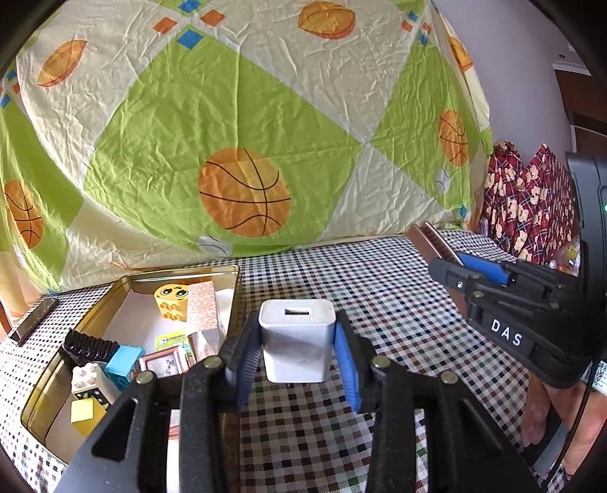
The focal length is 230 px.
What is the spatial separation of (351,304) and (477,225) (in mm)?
645

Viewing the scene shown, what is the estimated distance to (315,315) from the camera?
0.362 feet

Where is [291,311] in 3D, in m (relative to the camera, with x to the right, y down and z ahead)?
(-0.003, 0.027, 0.115)

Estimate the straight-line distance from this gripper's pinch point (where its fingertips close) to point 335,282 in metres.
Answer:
0.228

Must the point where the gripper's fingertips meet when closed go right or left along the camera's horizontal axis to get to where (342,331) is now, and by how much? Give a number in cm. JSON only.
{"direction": "right", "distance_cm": 2.1}

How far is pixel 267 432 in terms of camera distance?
13.9cm

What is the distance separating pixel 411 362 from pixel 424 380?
0.493 ft

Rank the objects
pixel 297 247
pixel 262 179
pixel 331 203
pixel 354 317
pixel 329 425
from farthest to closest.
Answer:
pixel 297 247 → pixel 331 203 → pixel 262 179 → pixel 354 317 → pixel 329 425

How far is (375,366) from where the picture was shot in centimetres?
7.5

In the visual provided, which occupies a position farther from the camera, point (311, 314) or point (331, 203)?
point (331, 203)

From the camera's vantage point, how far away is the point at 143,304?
0.922 feet

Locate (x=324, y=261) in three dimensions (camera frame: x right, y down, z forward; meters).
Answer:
(0.050, 0.004, 0.413)

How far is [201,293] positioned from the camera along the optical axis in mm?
194

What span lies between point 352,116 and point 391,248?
0.900 feet

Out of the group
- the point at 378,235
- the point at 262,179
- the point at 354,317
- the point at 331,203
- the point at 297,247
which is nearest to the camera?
the point at 354,317

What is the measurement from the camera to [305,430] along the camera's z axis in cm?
14.0

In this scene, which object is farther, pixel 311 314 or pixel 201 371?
pixel 311 314

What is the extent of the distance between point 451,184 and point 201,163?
23.24 inches

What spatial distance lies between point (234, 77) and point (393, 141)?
0.335 metres

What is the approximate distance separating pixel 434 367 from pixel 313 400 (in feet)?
0.401

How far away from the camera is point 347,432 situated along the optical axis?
13.5 centimetres

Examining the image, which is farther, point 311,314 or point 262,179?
point 262,179

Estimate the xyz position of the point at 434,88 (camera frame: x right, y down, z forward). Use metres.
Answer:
(0.347, -0.429, 0.387)

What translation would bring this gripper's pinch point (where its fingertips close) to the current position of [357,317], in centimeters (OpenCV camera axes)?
(7.4, 3.6, 13.7)

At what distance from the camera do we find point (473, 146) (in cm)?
50.1

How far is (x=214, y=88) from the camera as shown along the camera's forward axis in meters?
0.283

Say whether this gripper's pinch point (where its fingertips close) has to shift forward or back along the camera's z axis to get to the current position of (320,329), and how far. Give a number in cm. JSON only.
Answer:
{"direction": "back", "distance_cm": 2.5}
